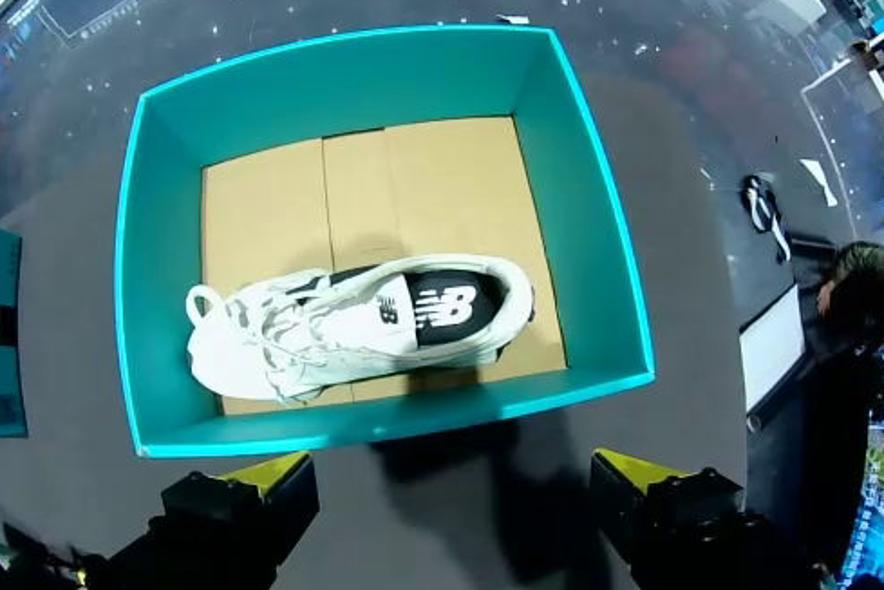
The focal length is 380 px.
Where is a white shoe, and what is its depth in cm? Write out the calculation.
Location: (357, 317)
Edge pixels: (353, 271), (368, 380)
Size in the image = sqrt((368 - 353)^2 + (380 - 271)^2) = 110 px
Actual size ≈ 7.7 cm
Distance = focal length * actual size / size in the image = 380 * 7.7 / 110 = 26.6 cm
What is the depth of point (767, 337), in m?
1.16
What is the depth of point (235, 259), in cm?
33.8
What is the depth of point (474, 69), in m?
0.30
